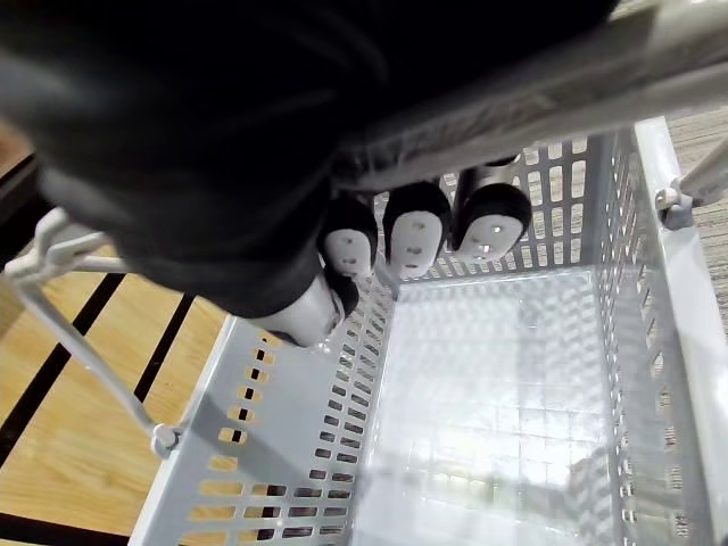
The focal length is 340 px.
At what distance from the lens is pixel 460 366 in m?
0.318

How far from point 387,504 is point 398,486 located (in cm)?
1.8

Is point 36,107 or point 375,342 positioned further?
point 375,342

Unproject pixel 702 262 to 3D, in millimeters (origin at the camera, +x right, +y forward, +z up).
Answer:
(116, 112, 8)

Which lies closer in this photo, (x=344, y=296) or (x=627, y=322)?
(x=344, y=296)

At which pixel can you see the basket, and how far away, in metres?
[284,433], 0.247 metres

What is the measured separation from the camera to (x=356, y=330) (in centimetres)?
32.8

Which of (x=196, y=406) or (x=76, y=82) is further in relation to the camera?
(x=196, y=406)

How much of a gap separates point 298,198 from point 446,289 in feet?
1.038

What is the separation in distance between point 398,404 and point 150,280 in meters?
0.294

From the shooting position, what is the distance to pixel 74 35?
0.036 metres

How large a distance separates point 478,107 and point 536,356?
0.954ft

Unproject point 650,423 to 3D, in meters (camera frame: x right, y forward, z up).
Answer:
(0.149, 0.171, -0.069)

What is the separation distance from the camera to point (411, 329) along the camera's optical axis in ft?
1.167

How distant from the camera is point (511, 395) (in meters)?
0.290

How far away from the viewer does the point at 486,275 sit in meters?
0.340

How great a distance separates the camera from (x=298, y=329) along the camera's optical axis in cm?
9.1

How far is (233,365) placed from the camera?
21.7cm
